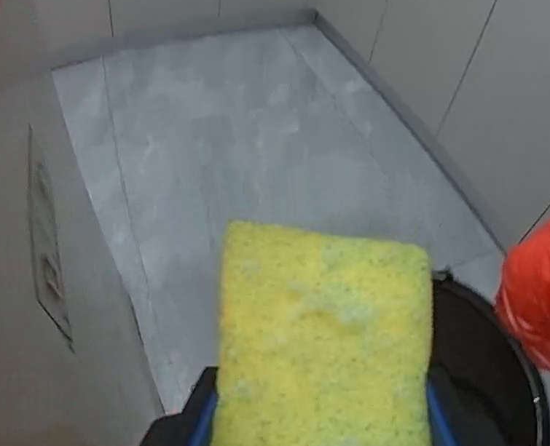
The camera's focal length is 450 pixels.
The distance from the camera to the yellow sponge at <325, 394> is 10.7 centimetres.
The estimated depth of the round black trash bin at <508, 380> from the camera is 31.6 centimetres.
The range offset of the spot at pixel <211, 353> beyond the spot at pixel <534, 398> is 69.2 centimetres.
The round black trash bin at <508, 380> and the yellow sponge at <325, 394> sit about 28.8 centimetres from each other.
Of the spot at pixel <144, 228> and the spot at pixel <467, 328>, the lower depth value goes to the spot at pixel <467, 328>.
